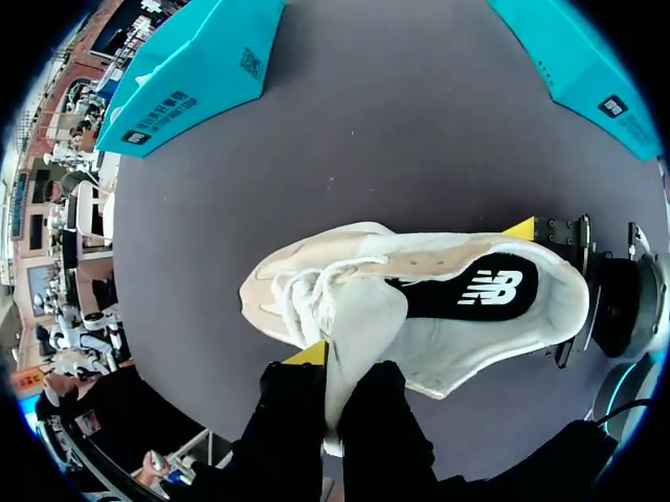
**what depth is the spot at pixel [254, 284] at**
180 millimeters, roughly.

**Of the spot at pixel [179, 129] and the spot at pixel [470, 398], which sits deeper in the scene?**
The farther one is the spot at pixel [179, 129].

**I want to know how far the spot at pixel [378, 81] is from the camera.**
Estimated at 191 millimeters.

